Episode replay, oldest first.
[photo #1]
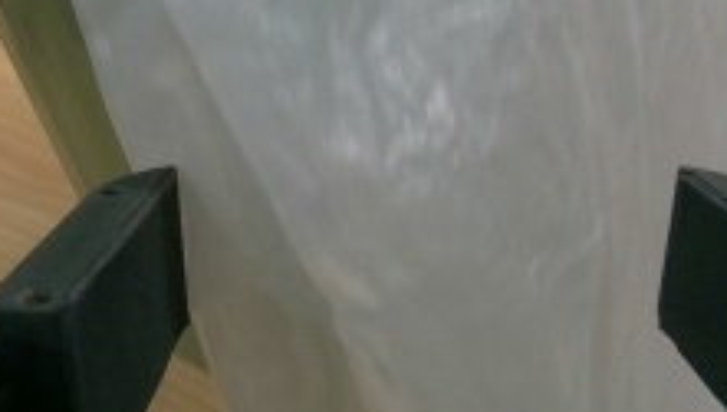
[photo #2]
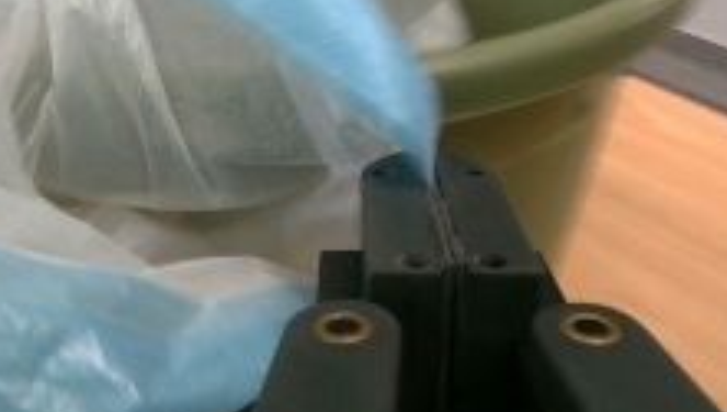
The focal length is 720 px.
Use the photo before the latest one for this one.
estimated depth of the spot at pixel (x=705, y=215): 9.5 cm
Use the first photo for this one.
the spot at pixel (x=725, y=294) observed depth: 9.2 cm
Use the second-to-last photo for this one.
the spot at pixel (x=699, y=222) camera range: 9.7 cm
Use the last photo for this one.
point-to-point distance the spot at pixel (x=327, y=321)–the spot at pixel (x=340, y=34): 4.6 cm
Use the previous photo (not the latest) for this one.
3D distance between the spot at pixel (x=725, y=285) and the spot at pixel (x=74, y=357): 7.7 cm
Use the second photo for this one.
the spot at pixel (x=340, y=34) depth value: 10.1 cm
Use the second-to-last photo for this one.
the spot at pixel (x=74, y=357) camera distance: 6.8 cm
